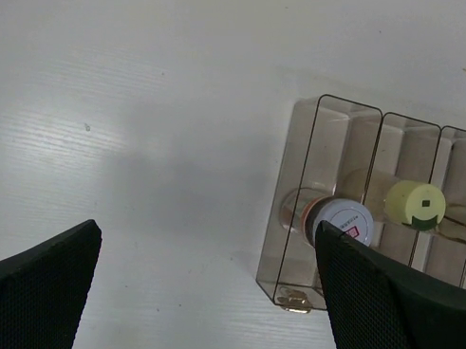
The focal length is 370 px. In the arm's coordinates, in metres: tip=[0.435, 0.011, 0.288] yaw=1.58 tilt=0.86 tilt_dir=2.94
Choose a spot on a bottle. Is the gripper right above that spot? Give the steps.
Bottle: pixel (307, 208)
Spot straight below the gripper: (157, 187)
Gap right in the image ≈ 0.152 m
Gap up in the image ≈ -0.019 m
Image right, in the arm's axes = (cos(yaw), sin(yaw)) = (cos(1.58), sin(1.58)) = (-0.009, 1.000)
Image up, in the arm's axes = (-sin(yaw), cos(yaw)) = (-1.000, -0.009)
Move = gap right × image right + gap up × image up = 0.152 × (-0.009, 1.000) + (-0.019) × (-1.000, -0.009) = (0.018, 0.152) m
Goal = tip + move = (0.435, 0.011) + (0.018, 0.152) = (0.453, 0.163) m
Distance to move = √(0.018² + 0.152²) = 0.153 m
Lined up (within 0.02 m)? 0.153 ≥ 0.02, so no
